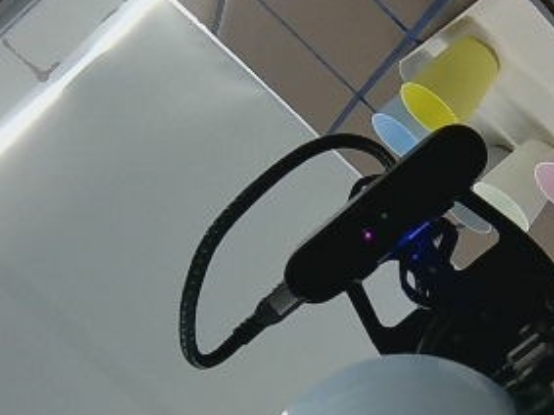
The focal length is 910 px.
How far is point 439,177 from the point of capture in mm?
321

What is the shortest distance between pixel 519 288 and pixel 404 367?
0.091m

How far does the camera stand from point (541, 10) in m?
0.819

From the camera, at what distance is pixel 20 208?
2.499 metres

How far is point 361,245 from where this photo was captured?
32.7 centimetres

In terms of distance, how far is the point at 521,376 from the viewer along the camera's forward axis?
9.10 inches

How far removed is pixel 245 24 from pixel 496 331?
44.11 inches

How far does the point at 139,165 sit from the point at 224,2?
126.3cm

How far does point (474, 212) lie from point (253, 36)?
3.548 ft

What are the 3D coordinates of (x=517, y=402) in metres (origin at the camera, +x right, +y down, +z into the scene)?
(0.056, 0.045, 0.206)

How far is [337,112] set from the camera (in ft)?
4.465

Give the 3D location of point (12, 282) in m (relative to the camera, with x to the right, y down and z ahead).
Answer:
(-0.690, 0.201, 2.458)

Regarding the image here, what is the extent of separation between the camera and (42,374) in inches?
95.33

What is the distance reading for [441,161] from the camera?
0.321 metres

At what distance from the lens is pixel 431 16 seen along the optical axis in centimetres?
97.2

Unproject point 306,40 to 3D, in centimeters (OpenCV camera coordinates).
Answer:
(4.1, -22.2, 124.9)
